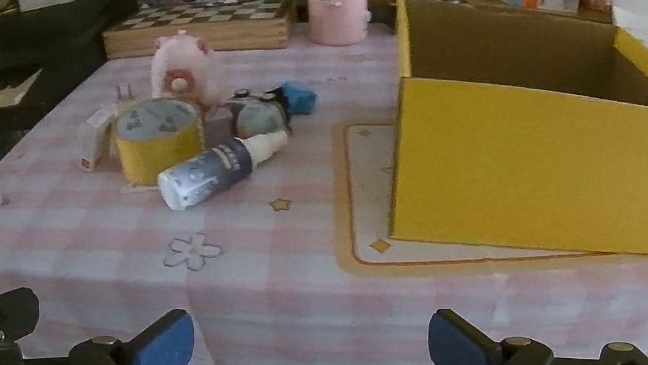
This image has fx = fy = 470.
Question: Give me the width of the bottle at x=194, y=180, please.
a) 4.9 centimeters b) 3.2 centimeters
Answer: b

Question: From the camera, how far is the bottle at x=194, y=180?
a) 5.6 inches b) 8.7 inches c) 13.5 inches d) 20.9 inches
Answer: c

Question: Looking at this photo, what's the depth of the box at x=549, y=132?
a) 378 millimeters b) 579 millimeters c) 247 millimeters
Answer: c

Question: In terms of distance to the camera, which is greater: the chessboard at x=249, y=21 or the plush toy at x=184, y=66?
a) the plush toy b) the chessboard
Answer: b

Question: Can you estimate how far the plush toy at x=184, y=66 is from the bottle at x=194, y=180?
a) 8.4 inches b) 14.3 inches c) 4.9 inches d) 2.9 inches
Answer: c

